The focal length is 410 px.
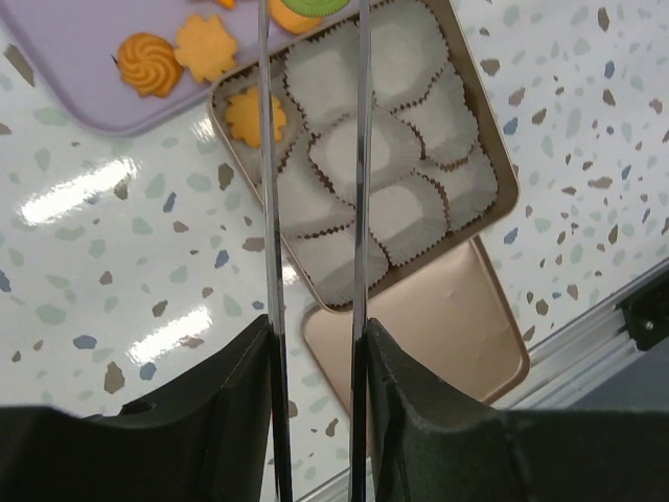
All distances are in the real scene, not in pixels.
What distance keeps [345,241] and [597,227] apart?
277 millimetres

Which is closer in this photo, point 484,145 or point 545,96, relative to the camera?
point 484,145

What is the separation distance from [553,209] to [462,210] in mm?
120

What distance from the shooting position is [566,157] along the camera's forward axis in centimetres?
39.7

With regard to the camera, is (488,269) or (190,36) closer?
(190,36)

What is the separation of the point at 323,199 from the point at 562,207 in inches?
9.91

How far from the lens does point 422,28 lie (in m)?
0.315

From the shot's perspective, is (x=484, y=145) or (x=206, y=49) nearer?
(x=206, y=49)

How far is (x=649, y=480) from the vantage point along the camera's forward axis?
30 millimetres

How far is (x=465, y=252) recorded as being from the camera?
0.382 m

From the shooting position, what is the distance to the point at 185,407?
70 millimetres

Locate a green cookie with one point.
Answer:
(305, 5)

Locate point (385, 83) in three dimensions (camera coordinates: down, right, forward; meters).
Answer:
(-0.139, 0.036, 0.329)

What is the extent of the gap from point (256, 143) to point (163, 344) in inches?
6.93

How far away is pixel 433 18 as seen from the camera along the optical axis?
0.303 m

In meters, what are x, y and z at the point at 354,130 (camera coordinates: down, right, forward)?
(-0.101, 0.011, 0.332)

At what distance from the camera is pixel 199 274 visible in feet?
1.064

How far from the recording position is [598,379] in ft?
1.503
